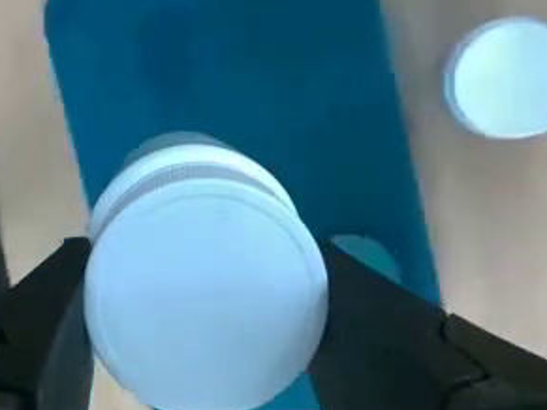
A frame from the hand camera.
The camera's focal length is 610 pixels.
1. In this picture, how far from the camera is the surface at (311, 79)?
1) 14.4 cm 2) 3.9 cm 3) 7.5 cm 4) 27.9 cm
4
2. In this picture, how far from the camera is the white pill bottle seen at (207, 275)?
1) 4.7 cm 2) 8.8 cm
2
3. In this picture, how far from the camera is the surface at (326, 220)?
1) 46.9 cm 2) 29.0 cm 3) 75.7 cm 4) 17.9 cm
2
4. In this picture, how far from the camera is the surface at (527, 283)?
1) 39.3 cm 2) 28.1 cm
2
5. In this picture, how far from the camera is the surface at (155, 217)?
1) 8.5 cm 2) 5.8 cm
1
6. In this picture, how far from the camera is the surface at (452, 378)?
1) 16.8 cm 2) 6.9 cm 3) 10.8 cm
2
